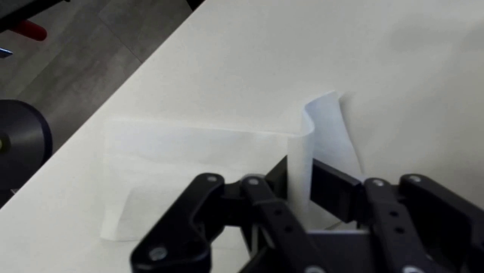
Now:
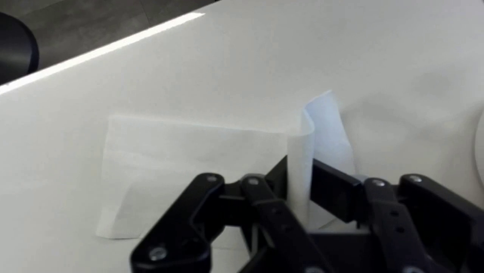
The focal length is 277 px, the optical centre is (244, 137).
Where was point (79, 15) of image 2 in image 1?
[67, 73]
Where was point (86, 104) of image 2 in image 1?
[130, 147]
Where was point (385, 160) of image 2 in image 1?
[445, 81]
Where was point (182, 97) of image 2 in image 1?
[217, 103]
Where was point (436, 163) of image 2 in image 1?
out of view
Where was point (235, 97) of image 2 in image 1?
[267, 82]
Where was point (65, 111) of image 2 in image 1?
[114, 162]
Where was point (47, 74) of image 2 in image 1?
[83, 134]
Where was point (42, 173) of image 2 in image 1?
[118, 227]
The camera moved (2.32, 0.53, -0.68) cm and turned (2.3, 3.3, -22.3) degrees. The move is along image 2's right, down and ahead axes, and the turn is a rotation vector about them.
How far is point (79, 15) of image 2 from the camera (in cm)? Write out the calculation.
Match in image 1: (67, 73)
Lens distortion: small
With the camera's turn undone = (67, 73) rotated by (-2.3, -3.3, 22.3) degrees = (84, 16)
Shift in x = 84 - 79 = 5 px, too small to triangulate
Depth: about 113.1 cm
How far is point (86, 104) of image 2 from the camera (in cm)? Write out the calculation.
Match in image 1: (130, 147)
Lens distortion: small
With the camera's turn undone = (130, 147) rotated by (-2.3, -3.3, 22.3) degrees = (114, 110)
Shift in x = 114 - 86 = 28 px
Pixels from centre = 114 - 244 = -130 px
Depth = (focal length * move right - pixels from centre * move ahead) / shift = (277 * 2.32 - (-130) * (-0.68)) / 28 = (642.64 - 88.4) / 28 = 554.24 / 28 = 19.8 cm
